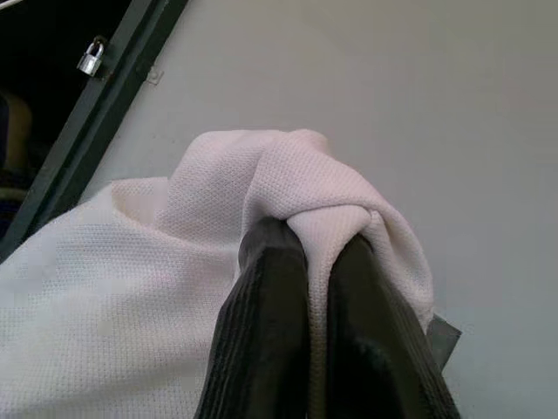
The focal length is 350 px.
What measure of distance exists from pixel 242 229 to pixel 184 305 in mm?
25

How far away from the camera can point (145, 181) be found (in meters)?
0.120

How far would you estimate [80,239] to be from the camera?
105 millimetres

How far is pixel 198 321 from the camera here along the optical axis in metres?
0.093

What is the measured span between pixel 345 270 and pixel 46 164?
29.31 inches

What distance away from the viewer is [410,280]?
0.298ft

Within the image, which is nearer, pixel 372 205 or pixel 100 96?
pixel 372 205

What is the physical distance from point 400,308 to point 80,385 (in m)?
0.069

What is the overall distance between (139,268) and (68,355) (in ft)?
0.084

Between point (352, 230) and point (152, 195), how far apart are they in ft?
0.233

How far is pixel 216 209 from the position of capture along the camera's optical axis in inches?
3.99

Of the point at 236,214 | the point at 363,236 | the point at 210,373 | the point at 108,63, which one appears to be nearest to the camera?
the point at 210,373

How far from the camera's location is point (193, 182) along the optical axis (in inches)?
4.18

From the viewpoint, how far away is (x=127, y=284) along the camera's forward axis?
0.093 meters

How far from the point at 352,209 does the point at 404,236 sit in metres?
0.019

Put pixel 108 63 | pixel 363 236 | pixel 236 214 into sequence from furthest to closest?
pixel 108 63 > pixel 236 214 > pixel 363 236

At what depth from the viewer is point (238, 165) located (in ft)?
0.332

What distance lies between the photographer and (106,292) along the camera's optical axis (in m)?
0.092

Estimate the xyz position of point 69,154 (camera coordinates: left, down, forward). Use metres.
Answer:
(0.386, -0.095, 0.645)

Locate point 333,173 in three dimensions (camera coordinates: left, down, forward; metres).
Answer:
(-0.014, -0.008, 0.087)

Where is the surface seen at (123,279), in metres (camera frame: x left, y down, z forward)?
(0.042, 0.020, 0.094)

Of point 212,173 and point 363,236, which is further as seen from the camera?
point 212,173
